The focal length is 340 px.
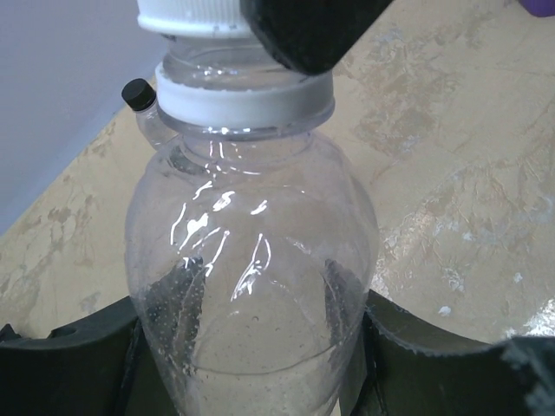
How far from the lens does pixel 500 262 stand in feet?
1.007

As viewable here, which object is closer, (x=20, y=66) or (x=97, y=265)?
(x=97, y=265)

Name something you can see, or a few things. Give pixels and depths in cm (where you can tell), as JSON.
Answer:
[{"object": "clear bottle", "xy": [252, 286]}, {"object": "black cap", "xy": [136, 93], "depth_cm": 33.2}]

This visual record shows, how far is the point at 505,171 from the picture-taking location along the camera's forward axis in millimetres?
343

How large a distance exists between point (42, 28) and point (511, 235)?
66.7 centimetres

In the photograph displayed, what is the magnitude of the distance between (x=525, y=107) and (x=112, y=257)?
1.747ft

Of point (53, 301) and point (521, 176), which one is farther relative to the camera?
point (53, 301)

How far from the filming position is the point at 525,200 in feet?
1.064

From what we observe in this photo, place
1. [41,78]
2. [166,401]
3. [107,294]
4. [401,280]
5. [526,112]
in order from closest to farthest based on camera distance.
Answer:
[166,401], [401,280], [526,112], [107,294], [41,78]

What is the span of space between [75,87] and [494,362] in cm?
68.0

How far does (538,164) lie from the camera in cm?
33.6

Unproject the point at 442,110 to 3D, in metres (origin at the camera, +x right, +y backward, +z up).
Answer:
(0.189, -0.397, 0.119)

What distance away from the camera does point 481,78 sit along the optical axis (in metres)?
0.401

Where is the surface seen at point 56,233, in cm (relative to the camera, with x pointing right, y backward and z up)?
(-34.1, -50.4, -3.4)

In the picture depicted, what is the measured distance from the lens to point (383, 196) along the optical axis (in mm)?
371

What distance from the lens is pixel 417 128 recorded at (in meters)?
0.397

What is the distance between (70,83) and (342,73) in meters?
0.443

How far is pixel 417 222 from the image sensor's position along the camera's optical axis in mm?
347
